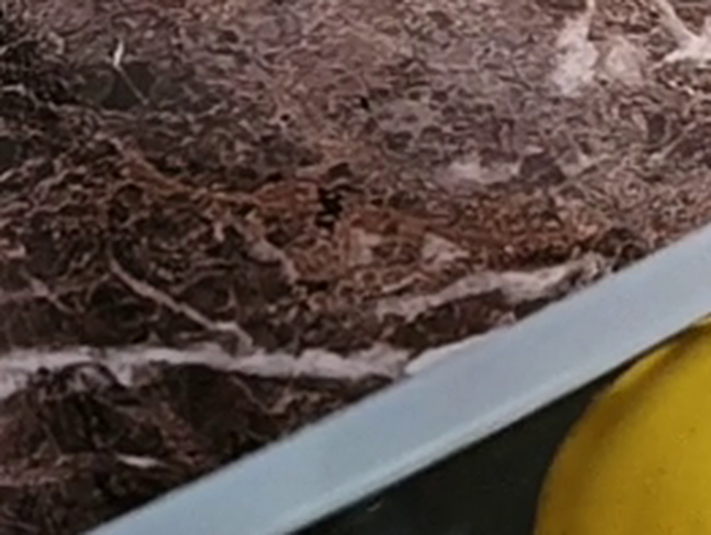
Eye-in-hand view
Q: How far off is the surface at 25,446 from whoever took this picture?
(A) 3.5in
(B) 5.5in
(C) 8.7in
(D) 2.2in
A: (B) 5.5in
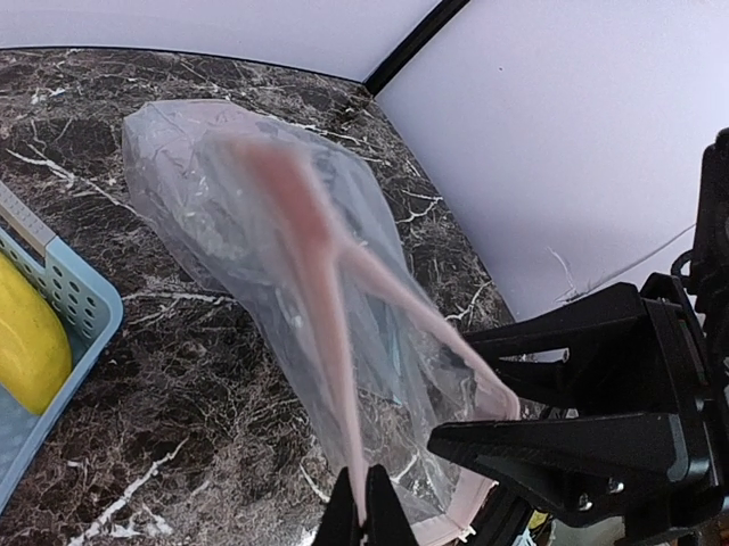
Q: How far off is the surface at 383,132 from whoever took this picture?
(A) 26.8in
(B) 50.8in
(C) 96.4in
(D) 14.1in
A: (A) 26.8in
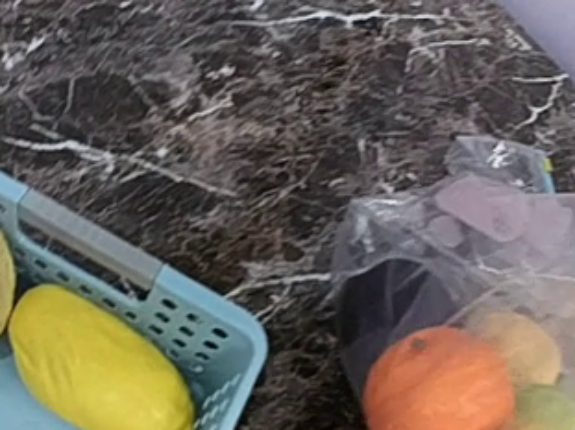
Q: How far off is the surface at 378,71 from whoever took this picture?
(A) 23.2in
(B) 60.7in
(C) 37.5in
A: (A) 23.2in
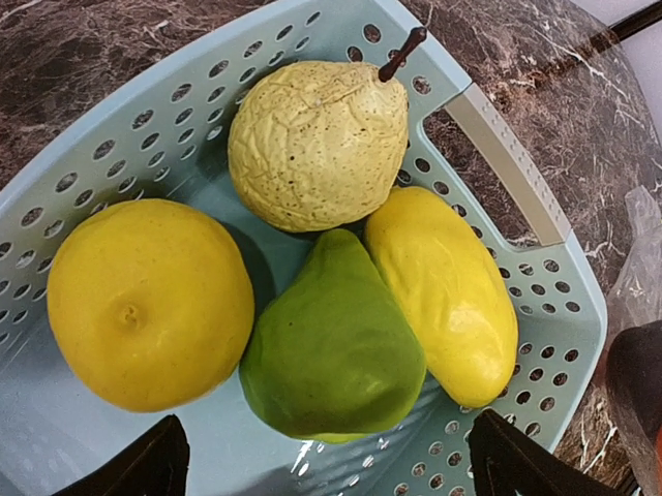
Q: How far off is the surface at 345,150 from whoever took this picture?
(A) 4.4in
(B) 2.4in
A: (A) 4.4in
